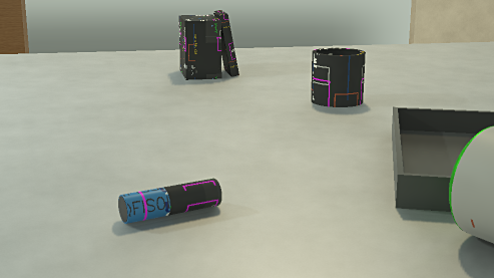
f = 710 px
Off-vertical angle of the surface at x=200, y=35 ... 0 degrees
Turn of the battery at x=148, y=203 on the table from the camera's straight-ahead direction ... 60 degrees
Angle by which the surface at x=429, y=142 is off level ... 0 degrees
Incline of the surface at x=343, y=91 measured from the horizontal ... 90 degrees
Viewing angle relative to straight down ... 74 degrees
